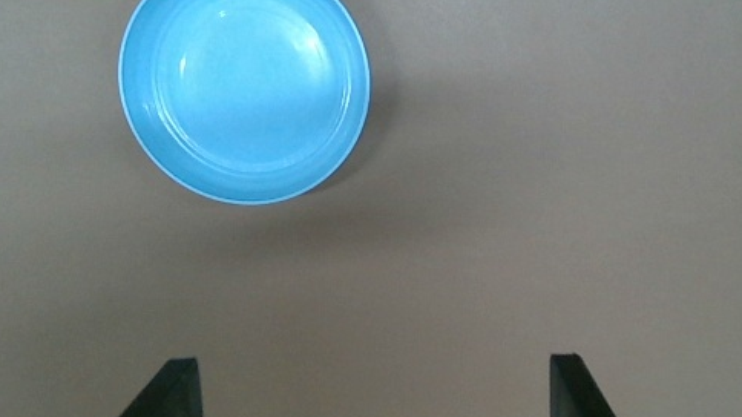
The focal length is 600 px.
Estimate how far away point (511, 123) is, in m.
0.49
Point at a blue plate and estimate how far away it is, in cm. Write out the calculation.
Location: (247, 80)
Edges: (120, 78), (368, 78)
Size in the image = 368 - 120 = 248 px
Real size ≈ 19.6 cm
Depth = focal length * real size / size in the image = 600 * 19.6 / 248 = 47.4 cm
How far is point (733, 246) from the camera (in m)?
0.51
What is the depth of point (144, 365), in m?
0.53
